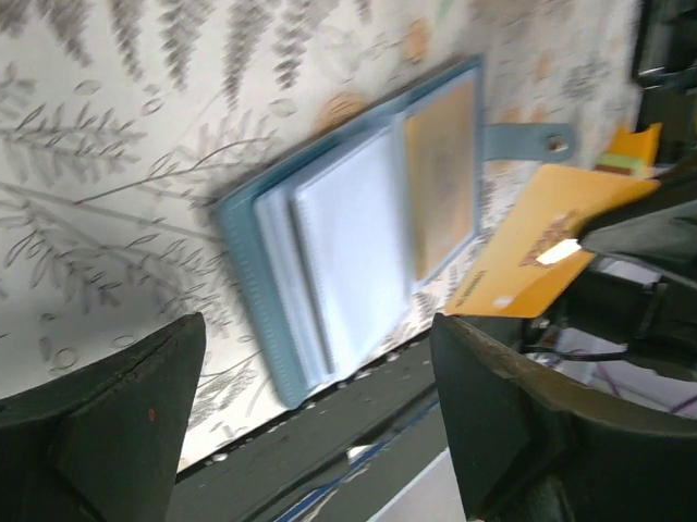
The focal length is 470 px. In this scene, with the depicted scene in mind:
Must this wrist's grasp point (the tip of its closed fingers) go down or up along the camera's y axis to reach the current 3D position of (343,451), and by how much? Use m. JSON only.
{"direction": "down", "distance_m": 0.084}

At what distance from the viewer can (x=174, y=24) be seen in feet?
0.40

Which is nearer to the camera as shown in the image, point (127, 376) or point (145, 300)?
point (127, 376)

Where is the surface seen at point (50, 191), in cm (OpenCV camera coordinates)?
(-7.2, -1.7, 11.0)

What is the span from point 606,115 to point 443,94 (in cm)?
29.8

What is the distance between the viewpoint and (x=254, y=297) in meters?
0.16

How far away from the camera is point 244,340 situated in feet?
0.57

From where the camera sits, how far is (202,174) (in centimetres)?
14.0

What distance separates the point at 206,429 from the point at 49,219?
0.320 feet

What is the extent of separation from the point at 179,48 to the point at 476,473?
129 millimetres

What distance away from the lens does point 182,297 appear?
147 mm

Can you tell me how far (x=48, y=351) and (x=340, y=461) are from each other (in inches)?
6.93

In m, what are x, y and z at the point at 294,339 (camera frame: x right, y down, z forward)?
(-0.021, 0.031, 0.183)

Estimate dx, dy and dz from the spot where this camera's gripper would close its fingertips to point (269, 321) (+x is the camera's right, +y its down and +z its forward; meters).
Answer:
(-0.020, 0.002, 0.022)

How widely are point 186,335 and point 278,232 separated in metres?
0.05

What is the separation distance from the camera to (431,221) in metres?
0.23

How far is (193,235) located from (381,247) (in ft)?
0.27

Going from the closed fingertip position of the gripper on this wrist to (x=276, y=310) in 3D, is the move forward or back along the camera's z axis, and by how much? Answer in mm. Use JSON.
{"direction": "forward", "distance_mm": 22}

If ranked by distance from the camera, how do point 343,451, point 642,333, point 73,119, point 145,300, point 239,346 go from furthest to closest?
1. point 642,333
2. point 343,451
3. point 239,346
4. point 145,300
5. point 73,119

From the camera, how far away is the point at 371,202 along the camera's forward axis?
18.2 cm

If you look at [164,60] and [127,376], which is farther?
[164,60]

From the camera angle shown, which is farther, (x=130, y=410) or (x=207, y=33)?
(x=207, y=33)

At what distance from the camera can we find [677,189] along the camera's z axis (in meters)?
0.18

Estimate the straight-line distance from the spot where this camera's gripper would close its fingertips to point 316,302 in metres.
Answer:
0.03

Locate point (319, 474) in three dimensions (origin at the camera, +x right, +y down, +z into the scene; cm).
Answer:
(-1.5, 11.2, 24.2)

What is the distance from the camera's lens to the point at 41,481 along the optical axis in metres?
0.06

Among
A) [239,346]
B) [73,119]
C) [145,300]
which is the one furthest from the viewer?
[239,346]
